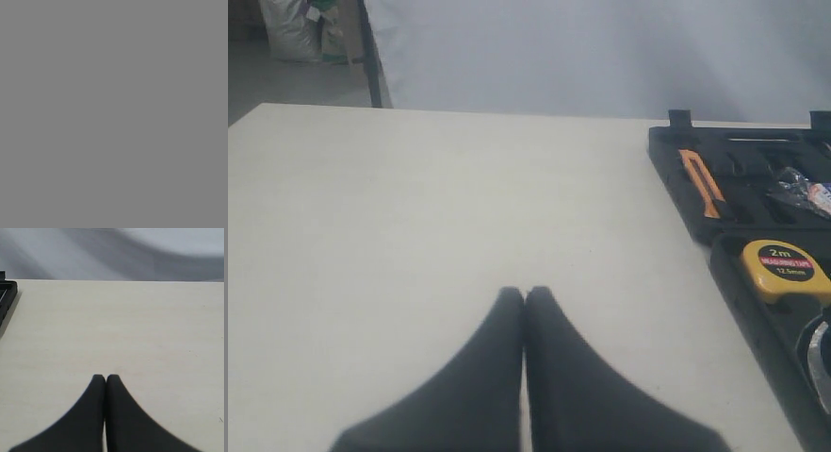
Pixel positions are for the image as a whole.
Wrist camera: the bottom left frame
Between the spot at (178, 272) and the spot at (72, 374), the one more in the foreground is the spot at (72, 374).
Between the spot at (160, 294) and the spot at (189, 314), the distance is 10.3 cm.
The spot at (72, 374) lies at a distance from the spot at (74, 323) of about 14.0 cm.
